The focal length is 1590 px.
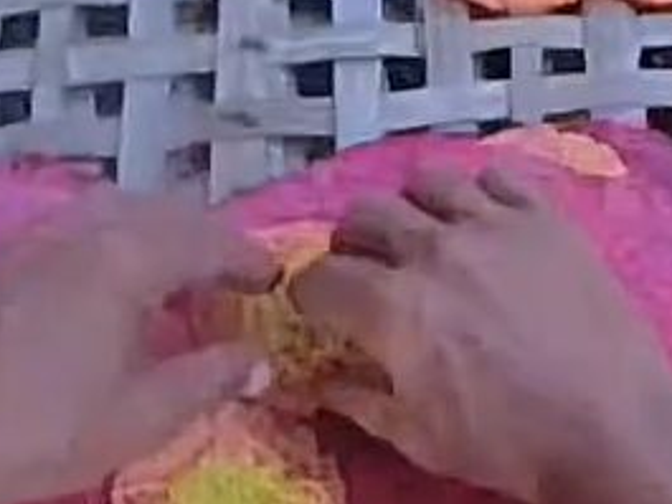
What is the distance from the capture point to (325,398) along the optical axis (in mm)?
546

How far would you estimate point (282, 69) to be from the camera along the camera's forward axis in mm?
658

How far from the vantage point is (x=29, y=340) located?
17.91 inches

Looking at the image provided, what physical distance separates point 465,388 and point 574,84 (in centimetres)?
20.5

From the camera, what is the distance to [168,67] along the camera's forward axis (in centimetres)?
66.7

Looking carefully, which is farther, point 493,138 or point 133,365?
point 493,138

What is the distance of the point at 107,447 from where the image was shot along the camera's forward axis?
1.537ft

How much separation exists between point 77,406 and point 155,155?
0.202 m

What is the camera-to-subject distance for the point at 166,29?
679 millimetres

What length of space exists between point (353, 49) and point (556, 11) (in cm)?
8.5

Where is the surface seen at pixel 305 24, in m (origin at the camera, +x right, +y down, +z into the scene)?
(-0.012, -0.095, 0.668)

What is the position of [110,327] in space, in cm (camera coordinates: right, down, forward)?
(-6.5, 2.2, 46.7)

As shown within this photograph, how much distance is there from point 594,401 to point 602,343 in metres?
0.019

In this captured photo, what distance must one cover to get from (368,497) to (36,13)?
0.275m

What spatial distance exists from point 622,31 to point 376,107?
0.347 ft

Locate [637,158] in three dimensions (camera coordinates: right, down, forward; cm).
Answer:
(11.6, -3.6, 60.8)

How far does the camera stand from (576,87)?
0.638 m

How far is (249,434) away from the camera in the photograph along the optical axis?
53.7 cm

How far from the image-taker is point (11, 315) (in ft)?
1.492
